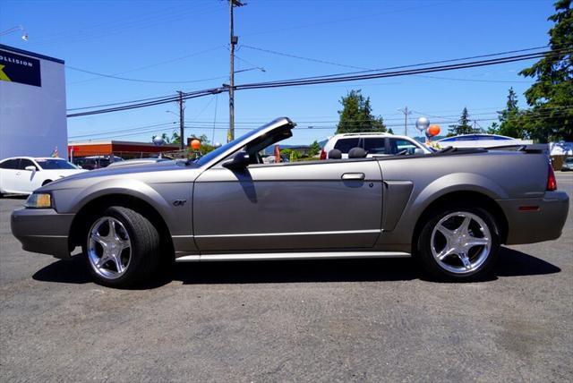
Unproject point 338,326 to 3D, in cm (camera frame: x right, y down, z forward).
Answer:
(37, 95, 297)

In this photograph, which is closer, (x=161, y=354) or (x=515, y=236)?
(x=161, y=354)

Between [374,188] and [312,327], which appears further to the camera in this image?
[374,188]

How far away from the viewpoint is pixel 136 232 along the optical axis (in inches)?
148

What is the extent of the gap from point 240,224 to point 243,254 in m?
0.29

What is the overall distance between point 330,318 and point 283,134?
1.92m

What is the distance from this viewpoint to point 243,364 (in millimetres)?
2455

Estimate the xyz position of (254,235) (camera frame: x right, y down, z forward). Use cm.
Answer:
(-29, 40, 379)

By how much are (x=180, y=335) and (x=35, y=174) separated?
13.0 metres

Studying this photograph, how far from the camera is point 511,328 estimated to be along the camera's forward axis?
2.90 meters

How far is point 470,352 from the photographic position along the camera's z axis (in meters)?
2.57

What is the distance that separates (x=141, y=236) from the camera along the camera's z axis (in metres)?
3.75

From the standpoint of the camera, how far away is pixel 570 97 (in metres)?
43.1

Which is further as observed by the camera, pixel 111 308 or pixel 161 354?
pixel 111 308

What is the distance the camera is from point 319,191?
12.5ft

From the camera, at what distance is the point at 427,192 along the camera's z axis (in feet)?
12.6

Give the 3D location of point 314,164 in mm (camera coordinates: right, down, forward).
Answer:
(261, -253, 3895)

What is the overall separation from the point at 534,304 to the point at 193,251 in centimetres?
289

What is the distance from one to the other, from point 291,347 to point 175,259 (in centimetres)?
163

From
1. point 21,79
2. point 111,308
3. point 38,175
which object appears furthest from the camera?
point 21,79

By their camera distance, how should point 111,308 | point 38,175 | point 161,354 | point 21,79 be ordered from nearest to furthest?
1. point 161,354
2. point 111,308
3. point 38,175
4. point 21,79

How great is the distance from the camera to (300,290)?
375 cm

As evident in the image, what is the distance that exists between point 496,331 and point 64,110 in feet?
82.7
